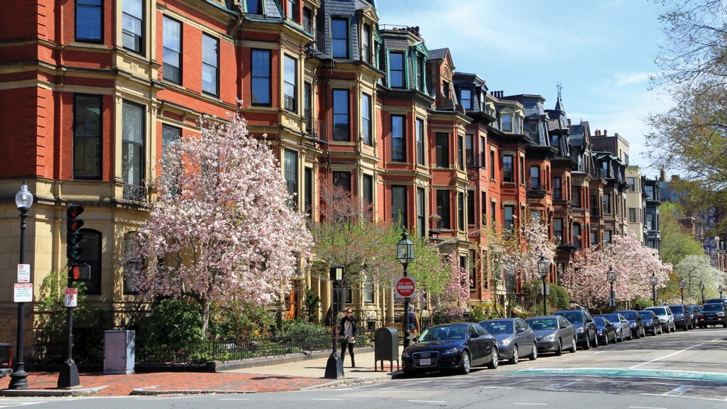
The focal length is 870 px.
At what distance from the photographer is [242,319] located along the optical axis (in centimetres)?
2764

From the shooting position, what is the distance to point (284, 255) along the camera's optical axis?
26.5m

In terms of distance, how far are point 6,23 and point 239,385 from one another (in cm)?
1309

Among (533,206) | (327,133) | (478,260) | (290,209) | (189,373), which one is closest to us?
(189,373)

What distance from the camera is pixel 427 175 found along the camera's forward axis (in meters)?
46.7

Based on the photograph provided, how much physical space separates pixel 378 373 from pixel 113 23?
43.2 ft

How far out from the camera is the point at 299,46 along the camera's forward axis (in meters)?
35.2

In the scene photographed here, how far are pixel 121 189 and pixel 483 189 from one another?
108ft

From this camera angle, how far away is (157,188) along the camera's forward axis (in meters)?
26.4

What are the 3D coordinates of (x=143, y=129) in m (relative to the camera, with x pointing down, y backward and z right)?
(-2.37, -27.53, -6.98)

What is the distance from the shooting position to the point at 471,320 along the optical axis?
4416 centimetres

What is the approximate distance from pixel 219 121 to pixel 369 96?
1205 centimetres

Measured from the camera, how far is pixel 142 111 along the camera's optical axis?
27547 mm

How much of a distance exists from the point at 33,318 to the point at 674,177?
2586cm

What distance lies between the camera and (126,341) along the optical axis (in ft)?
76.6

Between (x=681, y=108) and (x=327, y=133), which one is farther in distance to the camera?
(x=327, y=133)

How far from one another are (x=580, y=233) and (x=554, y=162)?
9.24 metres

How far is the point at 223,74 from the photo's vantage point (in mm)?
32750

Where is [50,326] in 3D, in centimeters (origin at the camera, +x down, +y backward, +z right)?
(341, -2419, -870)

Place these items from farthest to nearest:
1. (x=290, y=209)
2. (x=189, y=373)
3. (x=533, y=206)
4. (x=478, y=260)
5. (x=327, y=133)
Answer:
(x=533, y=206), (x=478, y=260), (x=327, y=133), (x=290, y=209), (x=189, y=373)

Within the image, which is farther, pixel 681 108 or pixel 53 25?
pixel 681 108

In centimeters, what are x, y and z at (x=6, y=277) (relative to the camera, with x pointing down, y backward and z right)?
(210, -2481, -1018)

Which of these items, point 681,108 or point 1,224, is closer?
point 1,224
